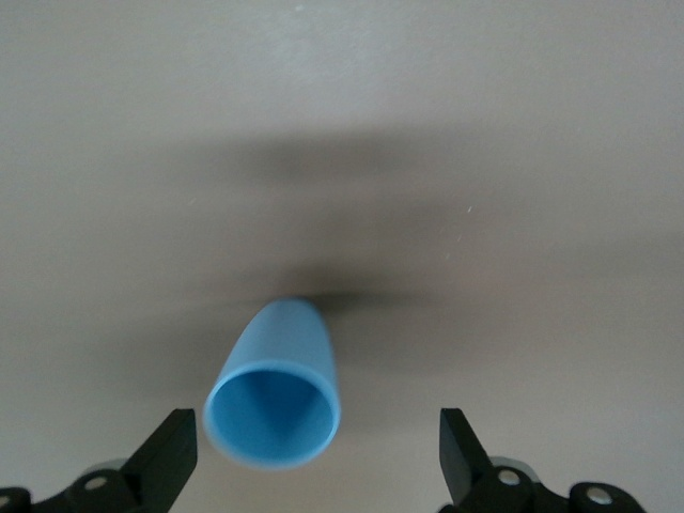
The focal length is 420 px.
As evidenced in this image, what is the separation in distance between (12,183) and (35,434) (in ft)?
0.765

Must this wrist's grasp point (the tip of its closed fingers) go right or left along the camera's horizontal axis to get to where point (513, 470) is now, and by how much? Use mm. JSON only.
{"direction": "right", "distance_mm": 53}

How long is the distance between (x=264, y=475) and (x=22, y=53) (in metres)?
0.384

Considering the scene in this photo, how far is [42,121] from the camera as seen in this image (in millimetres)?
265

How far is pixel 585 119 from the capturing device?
27.6cm

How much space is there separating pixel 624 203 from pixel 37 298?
1.468 ft

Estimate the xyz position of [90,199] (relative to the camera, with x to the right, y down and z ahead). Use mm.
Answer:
(-178, -43, 286)

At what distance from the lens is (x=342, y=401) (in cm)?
36.8

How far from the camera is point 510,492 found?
98mm

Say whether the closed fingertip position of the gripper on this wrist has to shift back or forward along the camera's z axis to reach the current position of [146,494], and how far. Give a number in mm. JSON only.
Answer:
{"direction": "back", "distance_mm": 50}

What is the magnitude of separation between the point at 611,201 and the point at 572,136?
61 mm

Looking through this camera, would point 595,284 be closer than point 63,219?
No

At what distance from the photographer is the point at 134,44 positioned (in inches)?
9.81

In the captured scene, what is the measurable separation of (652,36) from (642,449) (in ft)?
1.213

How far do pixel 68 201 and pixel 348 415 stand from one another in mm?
281

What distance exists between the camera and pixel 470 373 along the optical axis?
0.359 metres

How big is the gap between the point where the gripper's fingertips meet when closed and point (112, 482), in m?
0.078

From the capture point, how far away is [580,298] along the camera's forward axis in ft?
1.091

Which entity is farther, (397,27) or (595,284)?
(595,284)

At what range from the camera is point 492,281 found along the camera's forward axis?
32.4 cm

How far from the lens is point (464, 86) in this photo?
26.6 centimetres

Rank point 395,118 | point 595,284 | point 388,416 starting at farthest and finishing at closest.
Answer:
point 388,416 → point 595,284 → point 395,118

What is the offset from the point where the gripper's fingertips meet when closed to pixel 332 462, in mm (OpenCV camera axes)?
(-2, 131, 232)

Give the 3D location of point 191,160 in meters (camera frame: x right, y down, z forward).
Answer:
(-0.104, -0.068, 0.278)

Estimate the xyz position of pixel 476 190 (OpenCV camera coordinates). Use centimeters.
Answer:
(9.3, -5.0, 29.4)

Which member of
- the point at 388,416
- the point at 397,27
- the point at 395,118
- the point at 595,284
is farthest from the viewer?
the point at 388,416

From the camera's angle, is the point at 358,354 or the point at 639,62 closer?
the point at 639,62
